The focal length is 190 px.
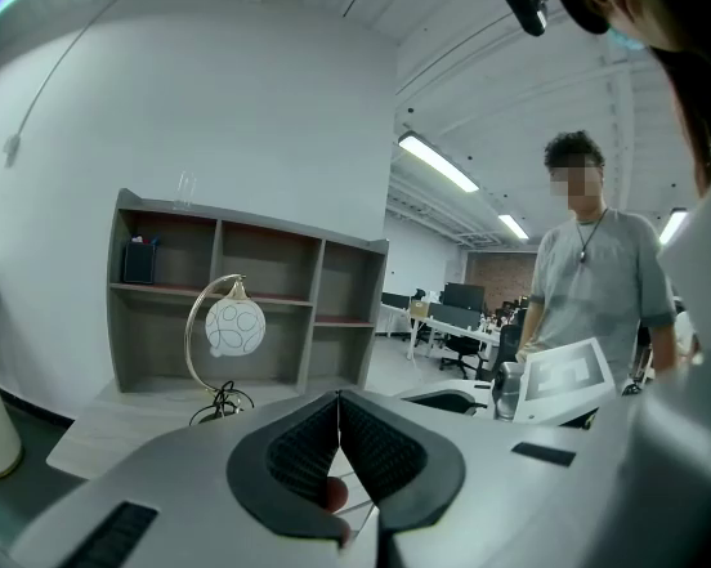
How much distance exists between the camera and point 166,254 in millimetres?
454

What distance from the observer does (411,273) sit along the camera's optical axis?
4343 mm

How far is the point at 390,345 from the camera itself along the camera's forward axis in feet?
11.850

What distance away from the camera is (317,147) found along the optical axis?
69.0 centimetres

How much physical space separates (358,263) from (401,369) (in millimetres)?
2288

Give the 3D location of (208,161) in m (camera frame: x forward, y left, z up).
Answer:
(0.501, 0.490, 0.432)

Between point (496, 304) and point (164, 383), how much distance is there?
223.14 inches

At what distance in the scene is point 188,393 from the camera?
43.2 cm

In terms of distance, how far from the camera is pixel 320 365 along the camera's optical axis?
2.526ft

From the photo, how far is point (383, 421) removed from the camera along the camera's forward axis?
72mm

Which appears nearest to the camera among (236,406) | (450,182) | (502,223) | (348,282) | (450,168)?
(236,406)

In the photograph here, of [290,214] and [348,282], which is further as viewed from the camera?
[348,282]

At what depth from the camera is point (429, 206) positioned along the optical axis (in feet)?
12.046

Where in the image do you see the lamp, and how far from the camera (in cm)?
(229, 340), 32.3 cm

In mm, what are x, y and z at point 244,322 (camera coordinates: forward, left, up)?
(340, 218, -75)

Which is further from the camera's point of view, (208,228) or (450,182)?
(450,182)

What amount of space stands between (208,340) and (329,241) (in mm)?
537

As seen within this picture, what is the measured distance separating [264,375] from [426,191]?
339.8 centimetres
